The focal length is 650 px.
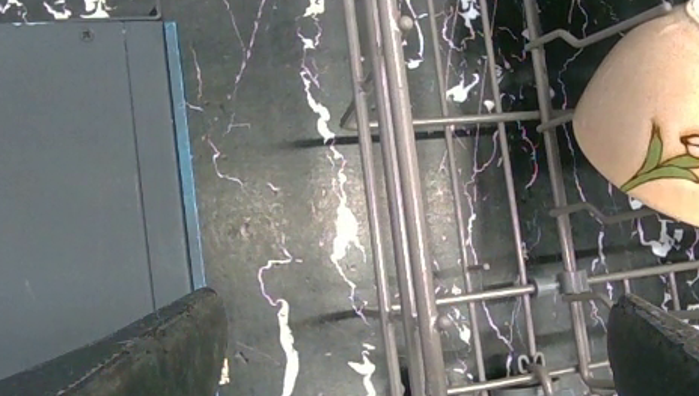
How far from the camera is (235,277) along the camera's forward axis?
12.75 inches

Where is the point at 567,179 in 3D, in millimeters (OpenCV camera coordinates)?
(125, -10, 362)

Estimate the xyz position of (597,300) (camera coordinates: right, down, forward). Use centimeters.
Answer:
(14.2, 5.9, 35.7)

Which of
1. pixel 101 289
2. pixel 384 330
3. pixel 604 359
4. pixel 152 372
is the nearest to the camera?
pixel 152 372

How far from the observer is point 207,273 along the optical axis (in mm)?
322

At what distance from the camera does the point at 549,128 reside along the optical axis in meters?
0.352

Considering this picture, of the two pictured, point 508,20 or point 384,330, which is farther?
point 508,20

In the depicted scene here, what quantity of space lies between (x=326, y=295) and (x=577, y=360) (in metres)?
0.147

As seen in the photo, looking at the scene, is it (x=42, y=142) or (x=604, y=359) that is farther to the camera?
(x=604, y=359)

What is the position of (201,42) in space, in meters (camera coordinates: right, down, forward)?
(-0.072, -0.076, 0.334)

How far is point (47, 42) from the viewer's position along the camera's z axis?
27.9cm

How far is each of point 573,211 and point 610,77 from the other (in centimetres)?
11.1

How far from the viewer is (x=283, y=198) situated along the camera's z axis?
13.10 inches

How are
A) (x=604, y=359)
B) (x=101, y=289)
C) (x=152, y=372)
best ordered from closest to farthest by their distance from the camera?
(x=152, y=372) < (x=101, y=289) < (x=604, y=359)

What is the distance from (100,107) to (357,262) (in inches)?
5.44

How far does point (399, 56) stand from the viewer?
191 mm

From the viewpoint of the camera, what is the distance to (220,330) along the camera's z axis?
15.0cm

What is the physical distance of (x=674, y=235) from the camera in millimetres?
370

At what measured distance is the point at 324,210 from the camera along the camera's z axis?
0.335m

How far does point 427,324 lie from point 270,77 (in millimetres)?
194

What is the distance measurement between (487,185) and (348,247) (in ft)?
0.276

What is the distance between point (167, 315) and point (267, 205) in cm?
20.3

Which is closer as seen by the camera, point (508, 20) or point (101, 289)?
point (101, 289)
